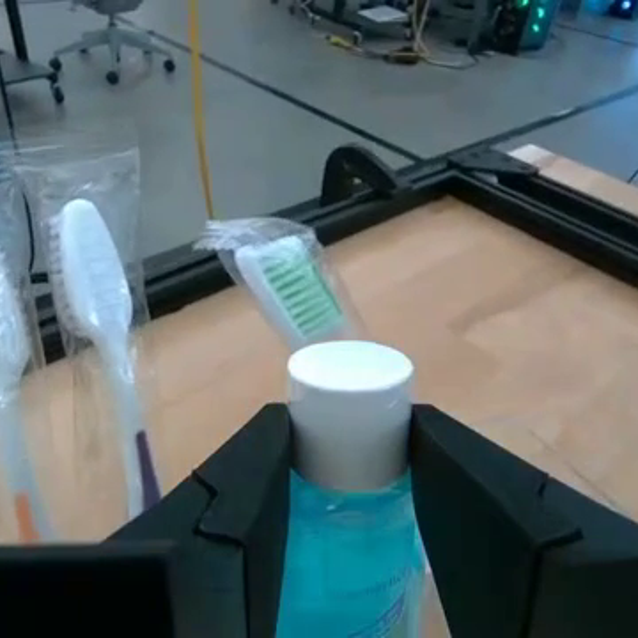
The real-world width of the white cap seen at [351, 374] is close to 2.1 cm.
The white cap seen at [351, 374] lies at roughly 10.2 cm from the camera.
